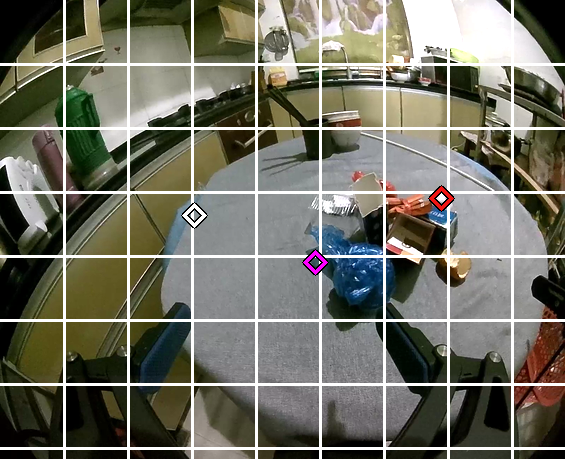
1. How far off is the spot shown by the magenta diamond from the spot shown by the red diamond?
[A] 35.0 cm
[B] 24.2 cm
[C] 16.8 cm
[B]
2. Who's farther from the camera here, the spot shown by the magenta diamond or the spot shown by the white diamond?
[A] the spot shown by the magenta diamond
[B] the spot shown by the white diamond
[B]
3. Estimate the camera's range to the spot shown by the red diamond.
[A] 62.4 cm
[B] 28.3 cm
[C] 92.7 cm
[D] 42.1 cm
[B]
